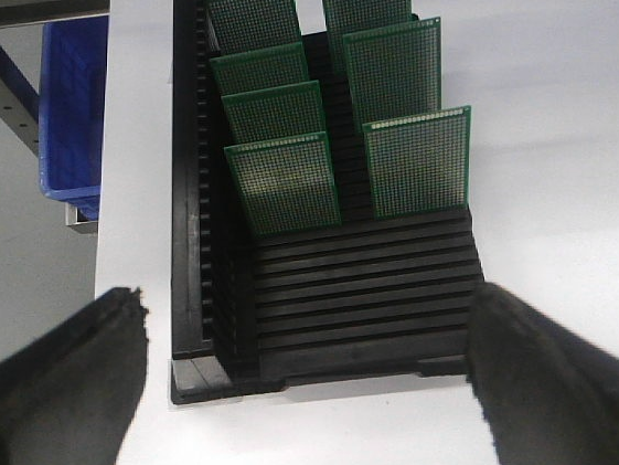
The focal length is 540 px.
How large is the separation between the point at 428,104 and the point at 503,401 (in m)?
0.291

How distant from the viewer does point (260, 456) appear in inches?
13.07

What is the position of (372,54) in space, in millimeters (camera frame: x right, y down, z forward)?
(39, -111, 332)

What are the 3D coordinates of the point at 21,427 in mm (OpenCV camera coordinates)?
(-37, 25, 72)

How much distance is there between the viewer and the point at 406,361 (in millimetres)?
320

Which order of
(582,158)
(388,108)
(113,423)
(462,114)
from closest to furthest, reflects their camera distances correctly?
(113,423), (462,114), (388,108), (582,158)

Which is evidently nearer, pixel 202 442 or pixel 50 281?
pixel 202 442

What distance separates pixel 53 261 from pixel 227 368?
1.046 meters

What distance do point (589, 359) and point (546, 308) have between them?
303 millimetres

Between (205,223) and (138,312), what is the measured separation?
18.4 centimetres

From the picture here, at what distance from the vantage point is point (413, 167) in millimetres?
323

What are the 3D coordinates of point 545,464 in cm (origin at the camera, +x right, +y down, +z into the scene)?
(3.6, 3.5, 8.6)

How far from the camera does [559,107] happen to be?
41.4 cm

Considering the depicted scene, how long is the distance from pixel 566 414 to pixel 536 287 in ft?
1.003

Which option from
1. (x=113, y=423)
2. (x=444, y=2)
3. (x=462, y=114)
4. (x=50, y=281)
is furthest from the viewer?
(x=50, y=281)

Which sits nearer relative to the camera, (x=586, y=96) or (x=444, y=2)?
(x=586, y=96)

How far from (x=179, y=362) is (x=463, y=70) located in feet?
1.036

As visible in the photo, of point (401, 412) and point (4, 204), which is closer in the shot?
point (401, 412)

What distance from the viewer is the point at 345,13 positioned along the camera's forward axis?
14.27 inches

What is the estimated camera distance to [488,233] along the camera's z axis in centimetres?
37.9

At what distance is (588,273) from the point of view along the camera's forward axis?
0.366 m

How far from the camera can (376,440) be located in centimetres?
33.3

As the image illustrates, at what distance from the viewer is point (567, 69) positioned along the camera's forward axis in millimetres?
426
